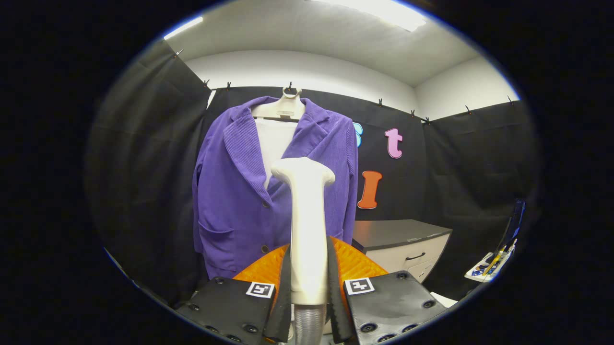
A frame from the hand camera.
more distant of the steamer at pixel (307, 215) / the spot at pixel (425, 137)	spot at pixel (425, 137)
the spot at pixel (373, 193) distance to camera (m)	1.12
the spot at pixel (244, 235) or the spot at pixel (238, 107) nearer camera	spot at pixel (244, 235)
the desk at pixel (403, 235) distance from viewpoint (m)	0.50
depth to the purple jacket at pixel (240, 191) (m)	0.35
